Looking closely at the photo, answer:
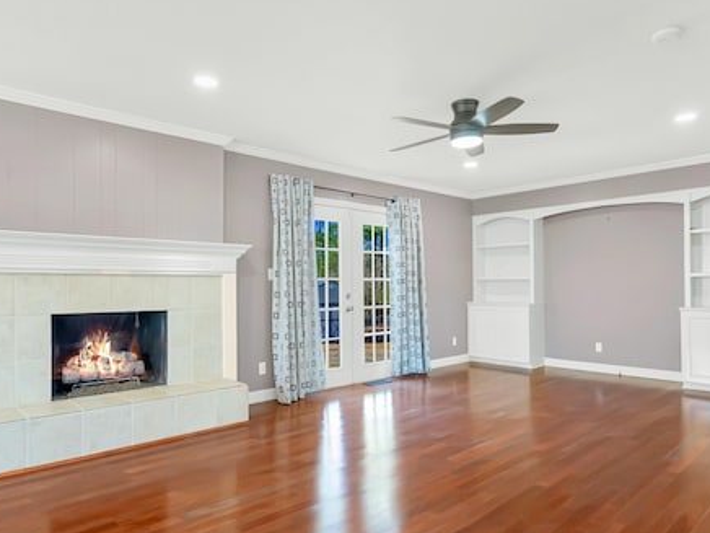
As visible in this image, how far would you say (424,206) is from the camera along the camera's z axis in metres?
7.20

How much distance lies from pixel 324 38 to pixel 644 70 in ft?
7.12

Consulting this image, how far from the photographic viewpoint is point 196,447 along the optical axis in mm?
3815

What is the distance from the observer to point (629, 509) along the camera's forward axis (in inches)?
104

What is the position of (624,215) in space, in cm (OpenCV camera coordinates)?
(357, -66, 661)

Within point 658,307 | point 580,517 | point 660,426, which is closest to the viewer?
point 580,517

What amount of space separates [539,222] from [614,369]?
2.26 meters

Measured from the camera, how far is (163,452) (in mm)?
3722

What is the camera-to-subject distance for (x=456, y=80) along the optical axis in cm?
355

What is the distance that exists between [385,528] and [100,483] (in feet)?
6.14

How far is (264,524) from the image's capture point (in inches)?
100

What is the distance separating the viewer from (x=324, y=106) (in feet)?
13.5

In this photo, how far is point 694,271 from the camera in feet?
19.1

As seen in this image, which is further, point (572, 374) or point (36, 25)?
point (572, 374)

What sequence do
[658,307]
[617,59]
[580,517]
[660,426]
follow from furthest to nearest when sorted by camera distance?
[658,307] > [660,426] > [617,59] > [580,517]

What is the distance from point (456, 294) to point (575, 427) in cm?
358

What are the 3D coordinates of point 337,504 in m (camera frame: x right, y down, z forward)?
(-0.09, 1.33, 2.77)

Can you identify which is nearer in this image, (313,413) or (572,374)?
(313,413)

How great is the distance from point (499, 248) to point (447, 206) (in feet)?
3.54

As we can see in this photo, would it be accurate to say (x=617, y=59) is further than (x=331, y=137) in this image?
No

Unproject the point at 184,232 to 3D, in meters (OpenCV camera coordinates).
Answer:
(-1.54, -0.31, 4.63)

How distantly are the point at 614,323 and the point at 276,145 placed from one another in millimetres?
4909

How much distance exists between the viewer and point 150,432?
153 inches
